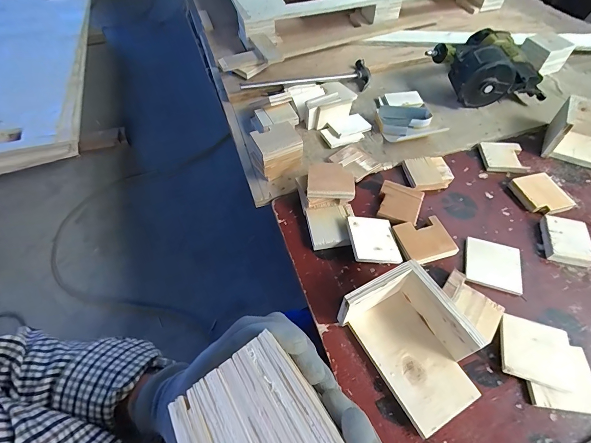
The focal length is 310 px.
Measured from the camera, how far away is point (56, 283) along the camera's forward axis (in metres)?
1.224

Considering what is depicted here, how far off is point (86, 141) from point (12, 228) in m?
0.461

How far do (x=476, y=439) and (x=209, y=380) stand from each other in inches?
16.17

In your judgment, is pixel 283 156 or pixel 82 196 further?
pixel 82 196

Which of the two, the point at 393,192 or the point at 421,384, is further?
the point at 393,192

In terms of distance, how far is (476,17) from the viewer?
105.6 centimetres

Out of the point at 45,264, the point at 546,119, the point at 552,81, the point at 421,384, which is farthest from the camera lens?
the point at 45,264

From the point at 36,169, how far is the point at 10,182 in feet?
0.370

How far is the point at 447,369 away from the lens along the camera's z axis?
451mm

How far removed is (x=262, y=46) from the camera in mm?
887

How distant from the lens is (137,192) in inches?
58.06

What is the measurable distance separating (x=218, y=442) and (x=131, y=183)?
4.953ft

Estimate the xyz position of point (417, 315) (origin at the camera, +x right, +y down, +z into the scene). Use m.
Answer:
(0.195, 0.150, 0.498)

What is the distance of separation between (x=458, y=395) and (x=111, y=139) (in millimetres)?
1587

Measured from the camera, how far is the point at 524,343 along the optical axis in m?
0.466

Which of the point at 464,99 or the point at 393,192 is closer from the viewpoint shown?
the point at 393,192

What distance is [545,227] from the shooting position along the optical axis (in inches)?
23.33

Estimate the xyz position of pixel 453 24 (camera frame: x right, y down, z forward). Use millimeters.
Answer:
(512, -639, 1015)

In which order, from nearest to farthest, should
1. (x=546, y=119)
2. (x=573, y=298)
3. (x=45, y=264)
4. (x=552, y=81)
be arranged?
(x=573, y=298) → (x=546, y=119) → (x=552, y=81) → (x=45, y=264)

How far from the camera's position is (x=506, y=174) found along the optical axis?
26.78 inches

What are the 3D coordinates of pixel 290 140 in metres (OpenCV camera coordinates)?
(-0.010, -0.167, 0.642)

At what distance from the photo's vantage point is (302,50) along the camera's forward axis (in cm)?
87.9

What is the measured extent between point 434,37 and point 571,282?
786 millimetres
